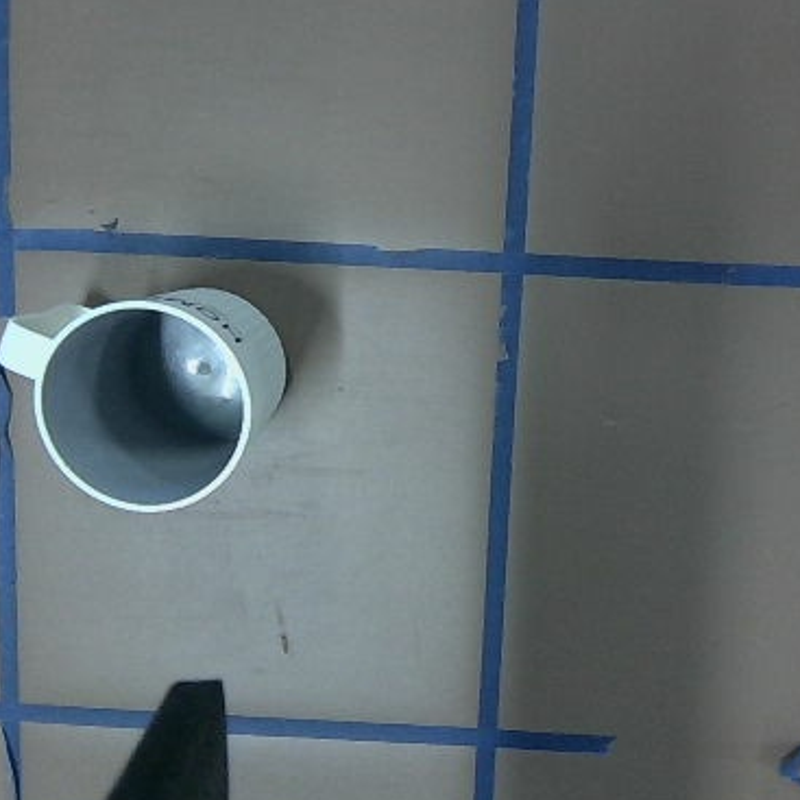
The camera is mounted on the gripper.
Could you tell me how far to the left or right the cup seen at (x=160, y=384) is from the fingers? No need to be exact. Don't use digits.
left by one hundred fifty-three millimetres

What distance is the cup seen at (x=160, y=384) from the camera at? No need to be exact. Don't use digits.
four hundred eighty-four millimetres

